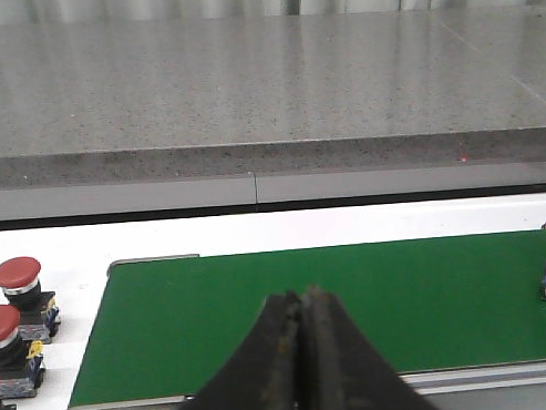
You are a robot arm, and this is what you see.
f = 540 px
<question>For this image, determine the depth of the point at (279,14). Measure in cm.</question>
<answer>about 118.6 cm</answer>
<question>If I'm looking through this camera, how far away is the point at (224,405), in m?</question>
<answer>about 0.070 m</answer>
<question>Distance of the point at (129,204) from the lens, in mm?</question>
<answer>about 662 mm</answer>
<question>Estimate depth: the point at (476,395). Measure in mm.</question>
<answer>about 424 mm</answer>
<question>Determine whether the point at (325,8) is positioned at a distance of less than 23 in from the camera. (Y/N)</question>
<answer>N</answer>
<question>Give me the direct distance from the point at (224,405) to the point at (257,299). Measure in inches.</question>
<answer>about 14.4 in</answer>
